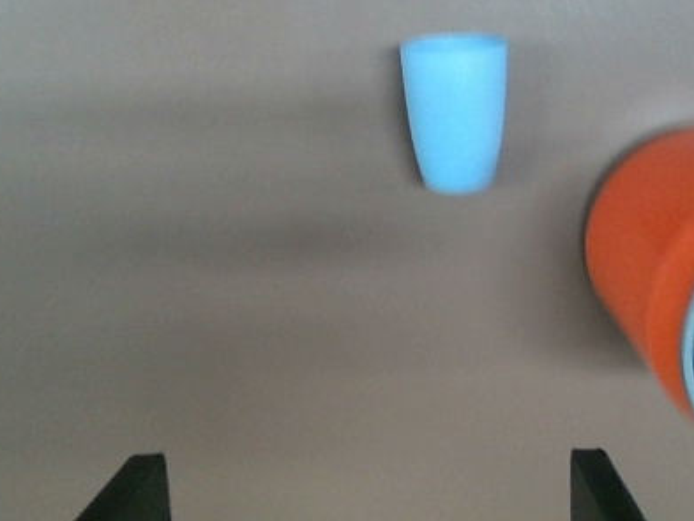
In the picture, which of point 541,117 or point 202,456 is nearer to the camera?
point 541,117

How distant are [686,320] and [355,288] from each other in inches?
11.28

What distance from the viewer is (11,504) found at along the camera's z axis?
0.696 metres

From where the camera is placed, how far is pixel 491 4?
0.493 meters

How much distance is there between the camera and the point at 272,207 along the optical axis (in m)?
0.567

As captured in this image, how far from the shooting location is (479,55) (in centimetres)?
43.5

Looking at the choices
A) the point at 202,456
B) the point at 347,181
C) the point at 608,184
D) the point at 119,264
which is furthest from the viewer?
the point at 202,456

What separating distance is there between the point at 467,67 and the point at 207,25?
211 millimetres

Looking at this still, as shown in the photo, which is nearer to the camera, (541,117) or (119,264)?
(541,117)

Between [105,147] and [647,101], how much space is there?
1.417 feet

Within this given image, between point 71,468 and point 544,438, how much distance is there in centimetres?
43.8

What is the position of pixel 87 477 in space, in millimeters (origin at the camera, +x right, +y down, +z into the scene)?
(-240, 201, 676)

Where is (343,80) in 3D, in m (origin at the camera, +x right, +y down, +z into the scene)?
(-0.002, -0.140, 0.526)

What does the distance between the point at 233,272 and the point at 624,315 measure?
31.6 centimetres

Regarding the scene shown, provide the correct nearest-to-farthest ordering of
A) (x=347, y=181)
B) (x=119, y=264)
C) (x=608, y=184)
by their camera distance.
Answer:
(x=608, y=184)
(x=347, y=181)
(x=119, y=264)

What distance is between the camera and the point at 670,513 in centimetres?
62.3

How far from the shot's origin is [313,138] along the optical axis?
0.544 m

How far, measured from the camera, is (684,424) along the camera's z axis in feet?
1.943

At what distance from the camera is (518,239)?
552mm

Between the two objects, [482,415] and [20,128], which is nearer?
[20,128]

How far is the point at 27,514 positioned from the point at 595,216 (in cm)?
59.5

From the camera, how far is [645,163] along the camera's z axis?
0.474m

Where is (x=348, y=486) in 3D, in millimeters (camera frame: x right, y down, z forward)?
(3, 208, 649)
